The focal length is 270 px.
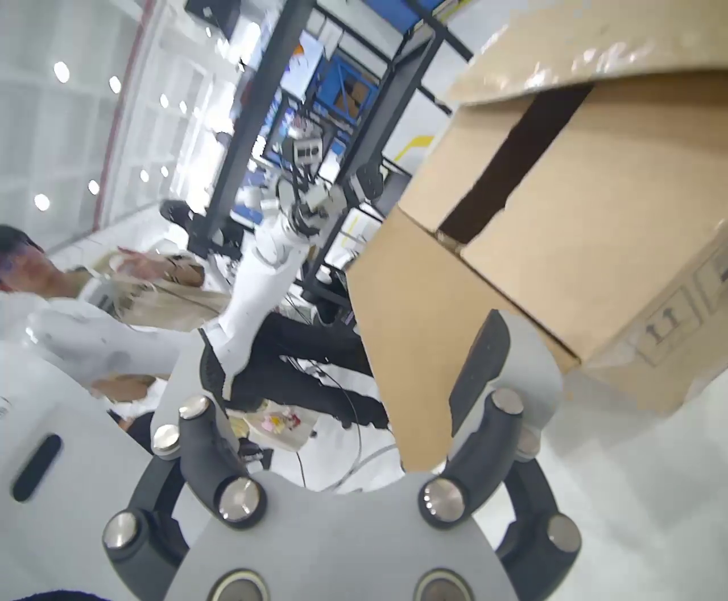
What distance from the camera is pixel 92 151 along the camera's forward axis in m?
3.663

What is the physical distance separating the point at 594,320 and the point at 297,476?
85.14 inches

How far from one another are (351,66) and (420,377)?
363.7 centimetres

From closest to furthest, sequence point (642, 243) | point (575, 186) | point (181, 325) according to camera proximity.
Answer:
1. point (642, 243)
2. point (575, 186)
3. point (181, 325)

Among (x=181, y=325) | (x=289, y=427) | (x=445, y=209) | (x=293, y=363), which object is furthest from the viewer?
(x=289, y=427)

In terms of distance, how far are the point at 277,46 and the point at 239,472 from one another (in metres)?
0.862

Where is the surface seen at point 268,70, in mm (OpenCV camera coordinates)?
(-219, -558, 634)

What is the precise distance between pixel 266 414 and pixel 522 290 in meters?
1.449

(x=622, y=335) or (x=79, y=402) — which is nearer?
(x=622, y=335)

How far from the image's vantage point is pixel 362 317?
300 mm

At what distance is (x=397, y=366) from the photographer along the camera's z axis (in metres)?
0.220

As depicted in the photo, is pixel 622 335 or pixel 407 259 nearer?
pixel 622 335

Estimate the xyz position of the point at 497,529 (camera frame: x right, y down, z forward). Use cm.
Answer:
(14.5, 23.8, 27.2)

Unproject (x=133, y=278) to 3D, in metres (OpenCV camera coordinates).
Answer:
(-0.748, -0.070, 0.889)

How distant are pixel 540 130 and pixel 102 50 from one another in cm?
531.5

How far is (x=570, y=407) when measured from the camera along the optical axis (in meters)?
0.257

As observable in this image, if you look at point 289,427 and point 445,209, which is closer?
point 445,209

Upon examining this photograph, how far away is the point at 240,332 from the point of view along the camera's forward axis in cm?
63.0

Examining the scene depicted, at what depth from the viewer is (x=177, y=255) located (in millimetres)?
983

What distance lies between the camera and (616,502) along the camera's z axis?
0.660 feet

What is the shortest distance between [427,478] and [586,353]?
11.3cm

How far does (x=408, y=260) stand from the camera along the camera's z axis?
28.0cm

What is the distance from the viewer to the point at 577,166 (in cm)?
15.3
